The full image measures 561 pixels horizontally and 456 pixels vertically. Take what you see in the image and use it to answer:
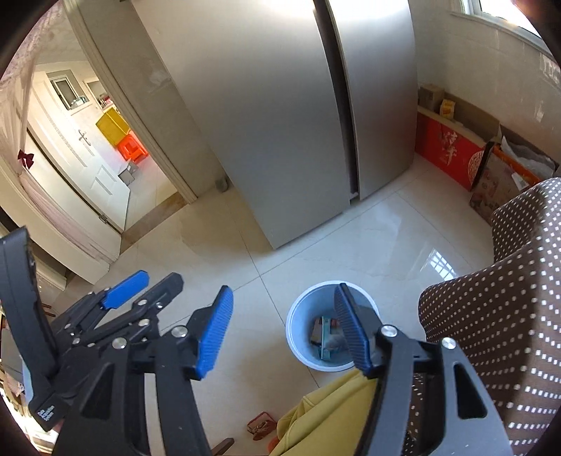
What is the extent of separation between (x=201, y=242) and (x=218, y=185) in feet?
1.358

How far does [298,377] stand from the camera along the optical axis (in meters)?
0.629

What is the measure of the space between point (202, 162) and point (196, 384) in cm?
120.1

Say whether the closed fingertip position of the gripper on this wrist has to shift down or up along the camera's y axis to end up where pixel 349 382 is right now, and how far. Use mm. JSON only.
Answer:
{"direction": "down", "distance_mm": 192}

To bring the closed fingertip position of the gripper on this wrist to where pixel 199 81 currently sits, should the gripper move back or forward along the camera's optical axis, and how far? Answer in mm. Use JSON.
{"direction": "forward", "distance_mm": 247}

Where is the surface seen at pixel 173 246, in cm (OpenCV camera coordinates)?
(-65.3, 6.8, 116.8)

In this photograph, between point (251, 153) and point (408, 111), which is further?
point (408, 111)

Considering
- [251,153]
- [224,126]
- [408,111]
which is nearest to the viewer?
[224,126]

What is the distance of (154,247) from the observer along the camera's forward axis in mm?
1215

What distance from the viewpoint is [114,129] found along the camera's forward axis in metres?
1.870

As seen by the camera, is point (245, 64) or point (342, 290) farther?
point (245, 64)

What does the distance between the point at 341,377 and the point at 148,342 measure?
350 millimetres

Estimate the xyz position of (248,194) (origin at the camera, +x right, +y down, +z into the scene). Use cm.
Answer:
(-11.0, -12.9, 67.5)

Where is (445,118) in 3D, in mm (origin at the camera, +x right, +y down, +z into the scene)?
(806, -577, 718)

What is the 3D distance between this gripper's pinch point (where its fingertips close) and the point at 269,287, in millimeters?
758

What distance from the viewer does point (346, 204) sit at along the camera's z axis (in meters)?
0.932

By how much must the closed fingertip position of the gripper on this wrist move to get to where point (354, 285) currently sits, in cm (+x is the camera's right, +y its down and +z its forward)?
(18.6, 9.6, 40.2)

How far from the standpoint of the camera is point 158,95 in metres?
0.808

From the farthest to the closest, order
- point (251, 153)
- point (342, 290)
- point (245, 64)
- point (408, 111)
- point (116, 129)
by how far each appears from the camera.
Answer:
1. point (116, 129)
2. point (408, 111)
3. point (251, 153)
4. point (245, 64)
5. point (342, 290)

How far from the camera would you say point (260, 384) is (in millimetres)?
644

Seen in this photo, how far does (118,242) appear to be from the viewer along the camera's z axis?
4.566 ft

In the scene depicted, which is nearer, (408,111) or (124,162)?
(408,111)

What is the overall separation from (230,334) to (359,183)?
824mm

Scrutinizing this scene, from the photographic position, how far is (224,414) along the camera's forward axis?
0.589 meters

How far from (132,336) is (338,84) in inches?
28.47

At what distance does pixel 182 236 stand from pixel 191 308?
0.471 meters

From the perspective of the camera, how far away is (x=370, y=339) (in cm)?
7.3
